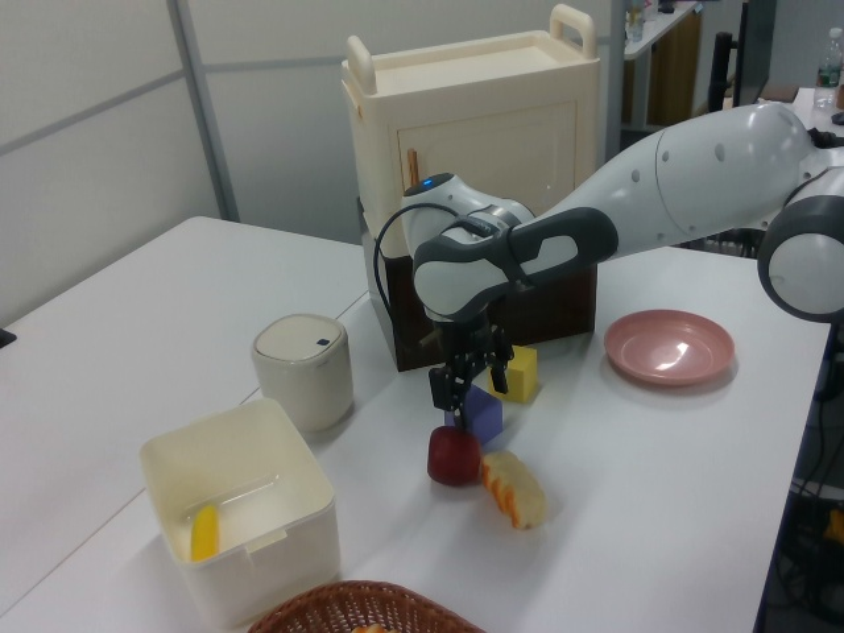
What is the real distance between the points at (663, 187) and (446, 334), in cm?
40.0
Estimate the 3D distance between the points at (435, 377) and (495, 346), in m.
0.130
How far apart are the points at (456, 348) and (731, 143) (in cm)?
47.2
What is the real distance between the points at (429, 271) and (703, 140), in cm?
31.3
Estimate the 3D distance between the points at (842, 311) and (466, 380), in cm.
53.6
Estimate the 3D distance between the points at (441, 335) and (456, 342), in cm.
2.4
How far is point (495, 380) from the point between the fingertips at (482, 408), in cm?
4.8
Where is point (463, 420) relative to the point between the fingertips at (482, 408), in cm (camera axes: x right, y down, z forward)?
-2.9, 1.1, -4.4
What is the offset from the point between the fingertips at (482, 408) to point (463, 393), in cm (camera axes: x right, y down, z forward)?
-2.9, -2.6, -5.6
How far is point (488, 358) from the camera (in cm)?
110.5
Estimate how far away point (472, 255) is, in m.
0.846
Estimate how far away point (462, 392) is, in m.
1.084
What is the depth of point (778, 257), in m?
0.636
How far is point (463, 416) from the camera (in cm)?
110.0
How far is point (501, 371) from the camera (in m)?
1.152
